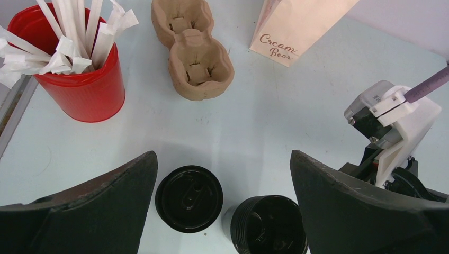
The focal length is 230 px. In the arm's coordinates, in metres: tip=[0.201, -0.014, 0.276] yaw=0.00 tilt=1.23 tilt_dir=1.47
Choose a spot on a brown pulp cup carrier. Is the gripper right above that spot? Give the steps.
Brown pulp cup carrier: at (200, 66)
Going straight down, the gripper lands at: (185, 183)
Gap right in the picture ≈ 0.022 m
Gap up in the picture ≈ 0.228 m
Picture right, in the arm's axes = (cos(yaw), sin(yaw)) = (cos(0.00), sin(0.00)) = (1.000, 0.000)
Picture up, in the arm's axes = (-sin(yaw), cos(yaw)) = (0.000, 1.000)
Move = gap right * picture right + gap up * picture up = 0.022 * (1.000, 0.000) + 0.228 * (0.000, 1.000) = (0.022, 0.228) m
Target = tip + move = (0.201, -0.014) + (0.022, 0.228) = (0.223, 0.214) m
Distance to move = sqrt(0.022^2 + 0.228^2) = 0.229 m
Lined up (within 0.02 m)? 0.229 >= 0.02, so no
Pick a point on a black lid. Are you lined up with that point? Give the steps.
Black lid: at (189, 193)
Going straight down, the gripper lands at: (185, 183)
Gap right in the picture ≈ 0.007 m
Gap up in the picture ≈ -0.013 m
Picture right, in the arm's axes = (cos(yaw), sin(yaw)) = (cos(0.00), sin(0.00)) = (1.000, 0.000)
Picture up, in the arm's axes = (-sin(yaw), cos(yaw)) = (0.000, 1.000)
Move = gap right * picture right + gap up * picture up = 0.007 * (1.000, 0.000) + (-0.013) * (0.000, 1.000) = (0.007, -0.013) m
Target = tip + move = (0.201, -0.014) + (0.007, -0.013) = (0.208, -0.027) m
Distance to move = sqrt(0.007^2 + (-0.013)^2) = 0.015 m
Lined up (within 0.02 m)? 0.015 < 0.02, so yes
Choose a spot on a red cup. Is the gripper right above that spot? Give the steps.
Red cup: at (88, 93)
Going straight down, the gripper lands at: (185, 183)
Gap right in the picture ≈ -0.136 m
Gap up in the picture ≈ 0.107 m
Picture right, in the arm's axes = (cos(yaw), sin(yaw)) = (cos(0.00), sin(0.00)) = (1.000, 0.000)
Picture up, in the arm's axes = (-sin(yaw), cos(yaw)) = (0.000, 1.000)
Move = gap right * picture right + gap up * picture up = -0.136 * (1.000, 0.000) + 0.107 * (0.000, 1.000) = (-0.136, 0.107) m
Target = tip + move = (0.201, -0.014) + (-0.136, 0.107) = (0.065, 0.093) m
Distance to move = sqrt((-0.136)^2 + 0.107^2) = 0.173 m
Lined up (within 0.02 m)? 0.173 >= 0.02, so no
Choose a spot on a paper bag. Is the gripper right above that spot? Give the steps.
Paper bag: at (295, 20)
Going straight down, the gripper lands at: (185, 183)
Gap right in the picture ≈ 0.191 m
Gap up in the picture ≈ 0.313 m
Picture right, in the arm's axes = (cos(yaw), sin(yaw)) = (cos(0.00), sin(0.00)) = (1.000, 0.000)
Picture up, in the arm's axes = (-sin(yaw), cos(yaw)) = (0.000, 1.000)
Move = gap right * picture right + gap up * picture up = 0.191 * (1.000, 0.000) + 0.313 * (0.000, 1.000) = (0.191, 0.313) m
Target = tip + move = (0.201, -0.014) + (0.191, 0.313) = (0.392, 0.299) m
Distance to move = sqrt(0.191^2 + 0.313^2) = 0.367 m
Lined up (within 0.02 m)? 0.367 >= 0.02, so no
